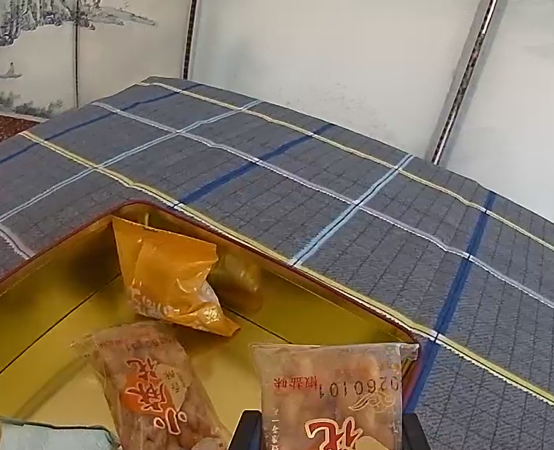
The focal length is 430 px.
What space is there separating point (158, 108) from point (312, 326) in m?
0.391

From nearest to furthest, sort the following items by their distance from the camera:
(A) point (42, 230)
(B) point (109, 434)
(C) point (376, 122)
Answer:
(B) point (109, 434) < (A) point (42, 230) < (C) point (376, 122)

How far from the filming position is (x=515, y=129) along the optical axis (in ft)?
1.780

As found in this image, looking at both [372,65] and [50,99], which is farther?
[50,99]

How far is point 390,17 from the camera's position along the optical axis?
573 millimetres

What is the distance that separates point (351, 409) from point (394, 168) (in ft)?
1.248

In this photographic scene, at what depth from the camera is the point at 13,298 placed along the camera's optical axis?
0.186m

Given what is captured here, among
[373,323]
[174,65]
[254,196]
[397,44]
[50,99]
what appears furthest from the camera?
[50,99]

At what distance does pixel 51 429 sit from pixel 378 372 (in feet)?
0.449

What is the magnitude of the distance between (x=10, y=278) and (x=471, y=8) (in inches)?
23.94

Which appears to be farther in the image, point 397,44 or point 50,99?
point 50,99

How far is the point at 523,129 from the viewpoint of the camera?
535 mm

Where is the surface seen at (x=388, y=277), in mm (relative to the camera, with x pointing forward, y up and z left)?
(290, -36, -77)

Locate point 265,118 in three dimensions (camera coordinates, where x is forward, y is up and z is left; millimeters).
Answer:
(511, 130, 16)

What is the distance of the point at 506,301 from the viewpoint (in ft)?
0.947

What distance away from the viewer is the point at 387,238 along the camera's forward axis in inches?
13.03

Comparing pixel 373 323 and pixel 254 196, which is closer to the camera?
pixel 373 323

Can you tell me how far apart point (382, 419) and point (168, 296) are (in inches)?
5.37

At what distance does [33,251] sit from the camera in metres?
0.262

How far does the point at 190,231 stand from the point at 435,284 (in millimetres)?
177

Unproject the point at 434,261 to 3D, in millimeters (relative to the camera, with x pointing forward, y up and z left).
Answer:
(314, -26, -121)

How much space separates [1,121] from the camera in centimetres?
134.0

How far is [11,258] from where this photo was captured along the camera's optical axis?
0.255 meters
